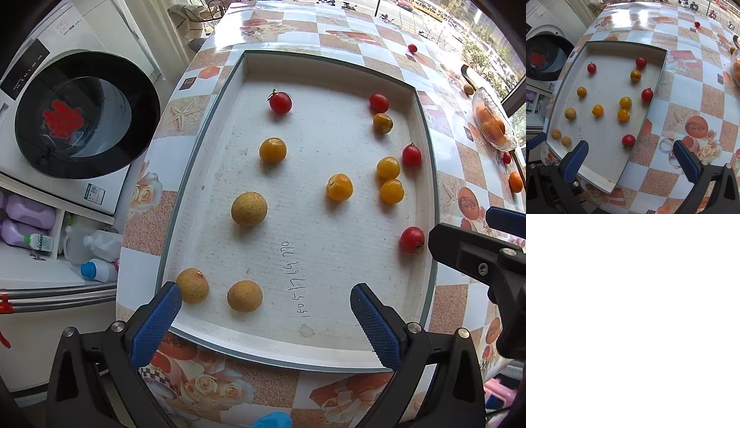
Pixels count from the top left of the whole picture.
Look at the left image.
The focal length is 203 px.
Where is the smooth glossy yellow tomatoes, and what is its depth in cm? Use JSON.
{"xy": [340, 187], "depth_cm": 14.6}
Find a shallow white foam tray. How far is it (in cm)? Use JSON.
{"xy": [328, 349], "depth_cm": 14.3}
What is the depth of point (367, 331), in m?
0.081
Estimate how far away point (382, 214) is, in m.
0.159
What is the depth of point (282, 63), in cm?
18.0
